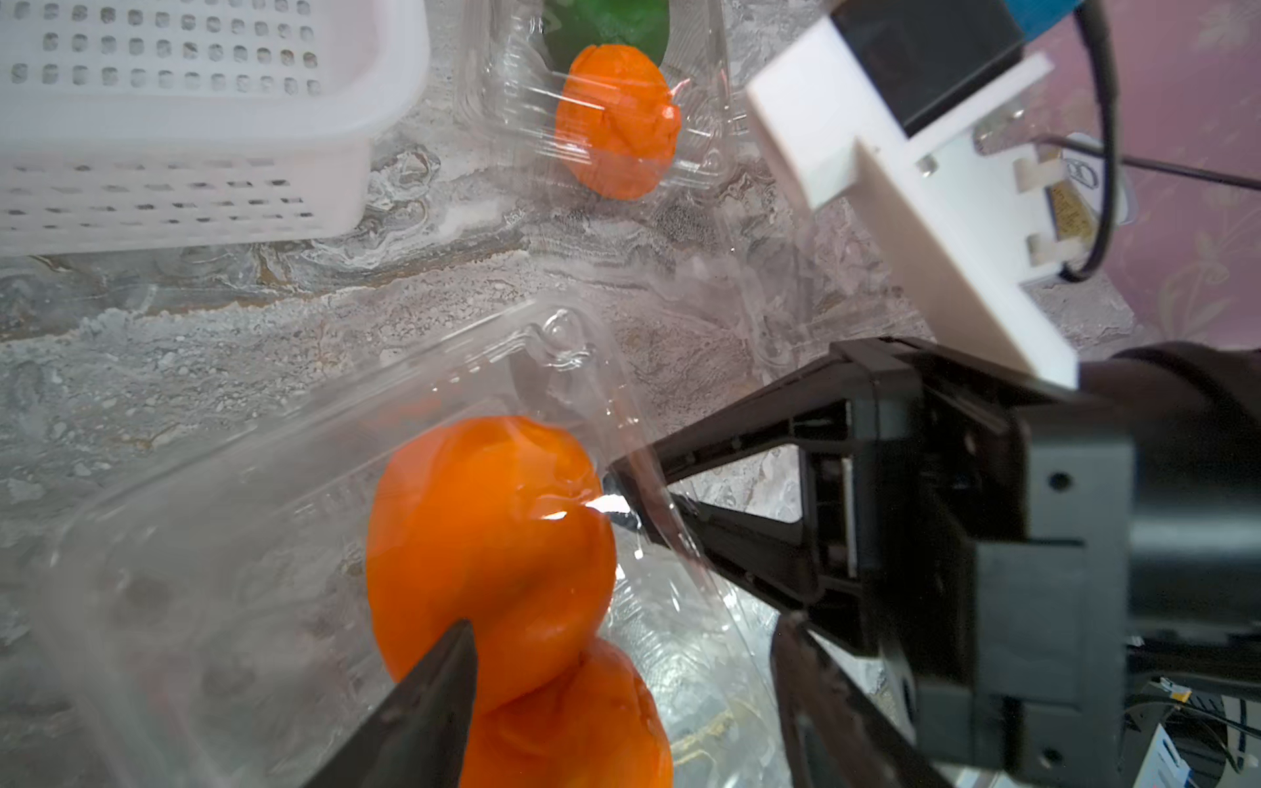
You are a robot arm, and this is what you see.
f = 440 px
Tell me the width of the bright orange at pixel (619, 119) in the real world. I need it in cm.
6.1
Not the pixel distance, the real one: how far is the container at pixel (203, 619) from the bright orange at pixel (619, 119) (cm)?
25.6
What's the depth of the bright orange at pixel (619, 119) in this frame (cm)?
21.1
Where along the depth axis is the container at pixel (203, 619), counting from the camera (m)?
0.163
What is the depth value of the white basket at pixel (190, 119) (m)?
0.105
